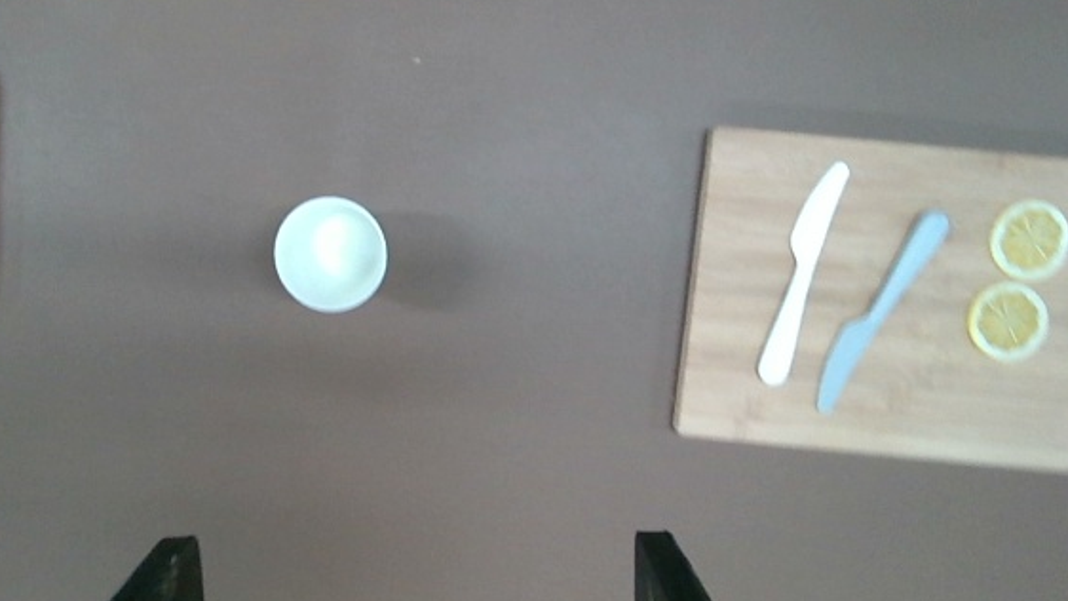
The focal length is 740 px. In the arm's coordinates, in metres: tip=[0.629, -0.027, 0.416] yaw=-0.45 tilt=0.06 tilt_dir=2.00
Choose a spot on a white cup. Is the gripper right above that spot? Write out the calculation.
White cup: at (329, 242)
Going straight down, the gripper lands at: (472, 314)
Error right in the picture ≈ -0.103 m
Error up in the picture ≈ 0.058 m
Picture right, in the arm's axes = (cos(yaw), sin(yaw)) = (cos(-0.45), sin(-0.45)) = (0.900, -0.435)
Picture up, in the arm's axes = (-sin(yaw), cos(yaw)) = (0.435, 0.900)
Move = error right · picture right + error up · picture up = -0.103 · (0.900, -0.435) + 0.058 · (0.435, 0.900) = (-0.067, 0.097) m
Goal = tip + move = (0.629, -0.027) + (-0.067, 0.097) = (0.562, 0.070) m
Length of the move = √((-0.067)² + 0.097²) = 0.118 m
Lined up (within 0.02 m)? 0.118 ≥ 0.02, so no
